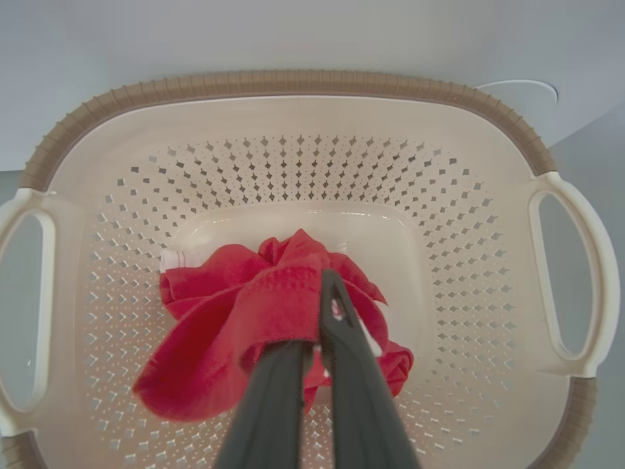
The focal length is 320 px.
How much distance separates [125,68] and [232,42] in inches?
2.46

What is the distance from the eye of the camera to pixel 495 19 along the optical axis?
7.08 inches

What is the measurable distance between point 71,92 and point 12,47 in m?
0.032

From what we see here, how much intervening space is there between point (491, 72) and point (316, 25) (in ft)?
0.447

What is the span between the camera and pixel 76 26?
0.161 m

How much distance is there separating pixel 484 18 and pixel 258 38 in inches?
5.06

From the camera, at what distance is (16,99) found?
7.07 inches

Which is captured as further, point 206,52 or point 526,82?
point 526,82

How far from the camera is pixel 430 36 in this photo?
0.191 metres

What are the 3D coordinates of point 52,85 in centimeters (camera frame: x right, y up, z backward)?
(-14.8, 8.6, -18.0)

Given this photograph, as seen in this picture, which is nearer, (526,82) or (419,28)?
(419,28)

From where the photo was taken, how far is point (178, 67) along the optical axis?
0.613 feet

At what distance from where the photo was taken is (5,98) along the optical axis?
0.579ft

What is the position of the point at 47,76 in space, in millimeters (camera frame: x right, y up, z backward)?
(-148, 89, -176)

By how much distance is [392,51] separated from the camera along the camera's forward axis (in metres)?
0.201

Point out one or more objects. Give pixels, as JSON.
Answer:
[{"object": "clothes", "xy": [211, 326]}, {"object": "basket", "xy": [290, 83]}]

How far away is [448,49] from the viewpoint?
203 mm

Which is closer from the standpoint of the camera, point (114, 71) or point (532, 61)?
point (114, 71)
